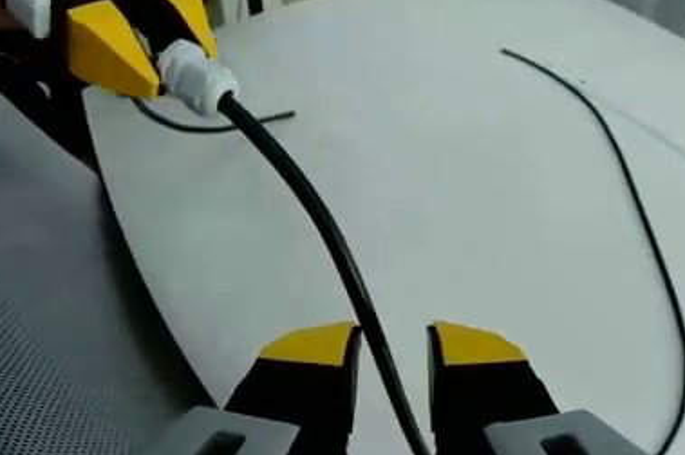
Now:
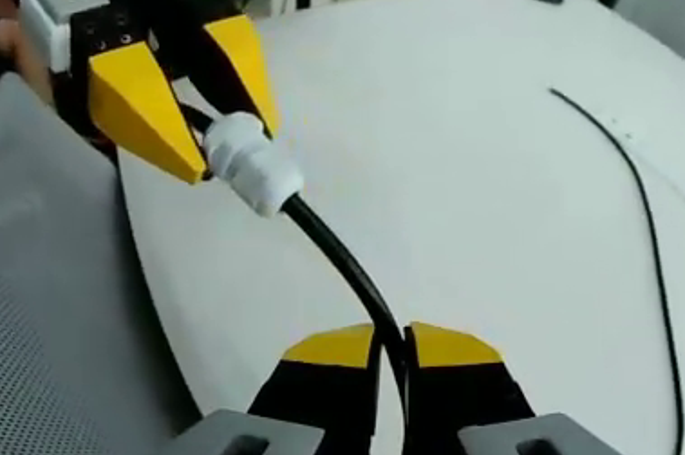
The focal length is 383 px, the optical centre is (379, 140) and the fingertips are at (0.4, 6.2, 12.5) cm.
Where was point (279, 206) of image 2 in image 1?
[217, 100]
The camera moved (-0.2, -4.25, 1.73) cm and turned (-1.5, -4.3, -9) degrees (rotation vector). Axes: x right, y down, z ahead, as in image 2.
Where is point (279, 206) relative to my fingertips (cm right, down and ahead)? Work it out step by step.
In image 1: (217, 100)
Lens distortion: small
With the camera's turn undone = (217, 100) rotated by (1.5, 4.3, 9) degrees = (258, 69)
Disparity in y = 69 - 206 = -137 px
Pixels from centre = 69 - 140 = -71 px
Depth = (focal length * move down - pixels from centre * move ahead) / disparity = (383 * (-4.25) - (-71) * 1.73) / (-137) = (-1627.75 - (-122.83)) / (-137) = -1504.92 / (-137) = 11.0 cm
Right of the camera ≈ -3.0 cm
Down from the camera ≈ 2.0 cm
Offset = (right, down, depth) - fingertips = (-3.0, 2.0, 11.0) - (0.4, 6.2, 12.5) = (-3.4, -4.2, -1.5) cm
Would the fingertips close on that exact spot? no
